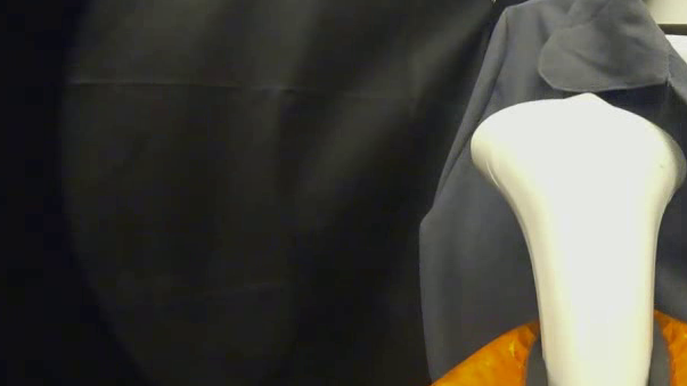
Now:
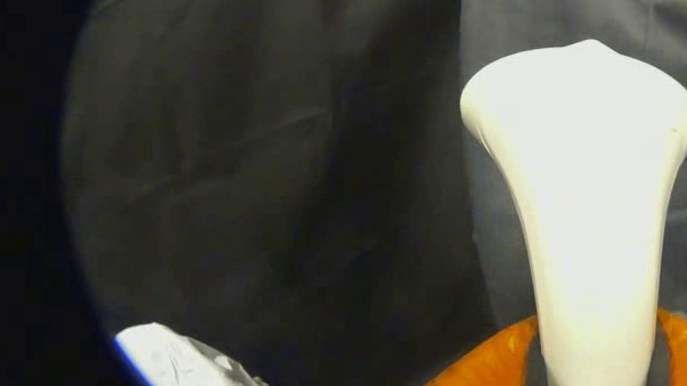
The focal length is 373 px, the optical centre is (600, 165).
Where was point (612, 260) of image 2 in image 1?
moved
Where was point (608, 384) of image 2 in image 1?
moved
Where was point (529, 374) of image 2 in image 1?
on the gripper
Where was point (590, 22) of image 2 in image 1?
out of view
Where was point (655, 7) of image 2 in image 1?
out of view
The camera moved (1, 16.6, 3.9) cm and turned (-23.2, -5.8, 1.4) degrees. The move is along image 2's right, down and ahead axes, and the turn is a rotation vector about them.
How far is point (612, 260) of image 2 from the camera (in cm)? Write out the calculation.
In image 1: it moved, so can't triangulate
Estimated depth ≈ 11.6 cm
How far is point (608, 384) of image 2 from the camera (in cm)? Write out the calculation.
In image 1: it moved, so can't triangulate
Estimated depth ≈ 9.6 cm
